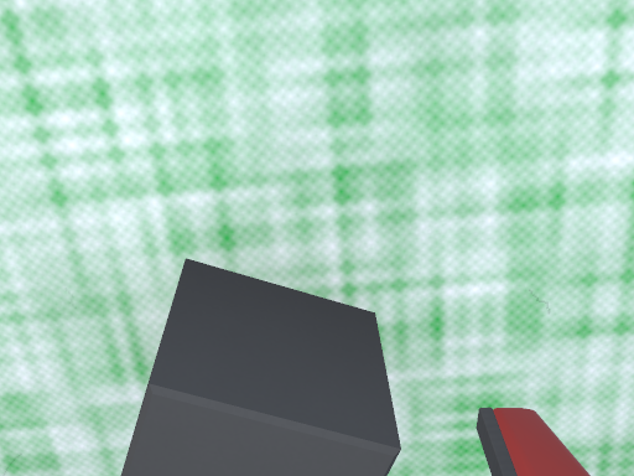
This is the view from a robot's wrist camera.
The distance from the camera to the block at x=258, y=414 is 10.1 centimetres.
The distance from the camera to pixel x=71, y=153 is 12.2 centimetres.
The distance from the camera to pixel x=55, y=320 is 13.8 centimetres.
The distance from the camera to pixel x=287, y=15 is 11.3 centimetres.
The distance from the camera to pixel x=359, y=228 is 13.1 centimetres.
